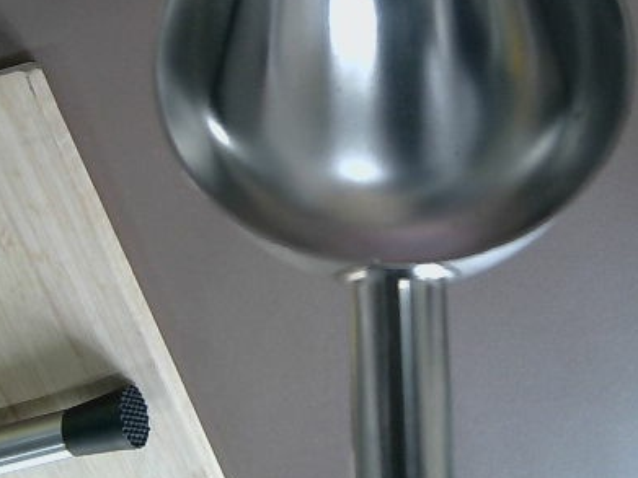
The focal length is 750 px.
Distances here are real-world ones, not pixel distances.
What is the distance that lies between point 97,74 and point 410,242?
0.265m

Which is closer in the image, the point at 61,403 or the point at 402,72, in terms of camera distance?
the point at 402,72

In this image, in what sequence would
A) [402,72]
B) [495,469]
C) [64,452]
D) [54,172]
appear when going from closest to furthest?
[402,72]
[54,172]
[64,452]
[495,469]

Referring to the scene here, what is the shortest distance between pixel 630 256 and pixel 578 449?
0.124 metres

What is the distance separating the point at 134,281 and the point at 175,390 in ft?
0.205

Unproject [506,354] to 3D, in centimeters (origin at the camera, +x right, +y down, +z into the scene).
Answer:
(10.1, 6.2, 40.9)

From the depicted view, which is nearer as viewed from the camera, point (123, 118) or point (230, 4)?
point (230, 4)

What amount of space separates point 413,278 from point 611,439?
1.214ft

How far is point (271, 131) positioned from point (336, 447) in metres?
0.336

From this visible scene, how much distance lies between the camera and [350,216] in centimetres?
12.1

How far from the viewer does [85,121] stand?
35.3 centimetres

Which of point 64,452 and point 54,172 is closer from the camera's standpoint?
point 54,172

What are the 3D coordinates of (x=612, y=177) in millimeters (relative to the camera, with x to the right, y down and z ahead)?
(144, -30, 366)

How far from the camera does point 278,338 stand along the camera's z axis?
0.402 metres

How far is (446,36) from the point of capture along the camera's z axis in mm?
122

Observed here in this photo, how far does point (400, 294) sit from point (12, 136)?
27.5cm

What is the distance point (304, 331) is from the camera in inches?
15.77

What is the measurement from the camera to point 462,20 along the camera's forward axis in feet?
0.405

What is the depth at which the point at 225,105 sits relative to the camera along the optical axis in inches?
5.10

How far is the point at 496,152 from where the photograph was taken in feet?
0.408

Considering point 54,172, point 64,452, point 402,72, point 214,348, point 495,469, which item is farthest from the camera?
point 495,469

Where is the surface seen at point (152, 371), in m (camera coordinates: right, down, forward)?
(-0.084, 0.067, 0.388)

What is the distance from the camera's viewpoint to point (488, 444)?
435 millimetres
